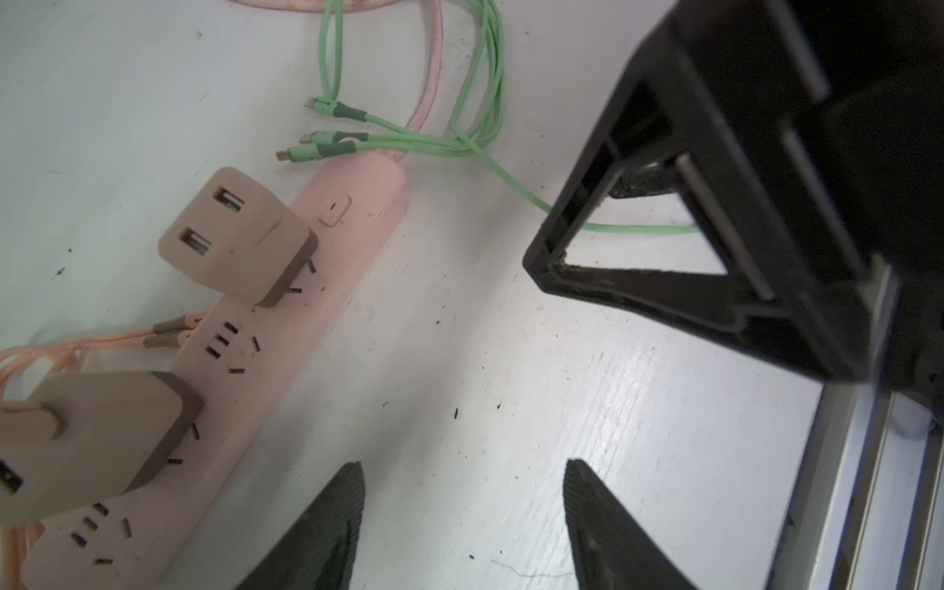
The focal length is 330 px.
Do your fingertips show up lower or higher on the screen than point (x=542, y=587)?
The fingertips are higher in the photo.

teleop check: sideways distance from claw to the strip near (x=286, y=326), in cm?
8.6 cm to the left to line up with the strip near (x=286, y=326).

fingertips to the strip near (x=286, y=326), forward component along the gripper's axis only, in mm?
72 mm ahead.

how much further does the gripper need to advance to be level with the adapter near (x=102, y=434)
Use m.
About 0.017 m, forward only.

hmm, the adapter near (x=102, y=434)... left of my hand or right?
I'd say left.

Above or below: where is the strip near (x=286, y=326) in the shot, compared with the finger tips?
The strip near (x=286, y=326) appears above the finger tips in the shot.

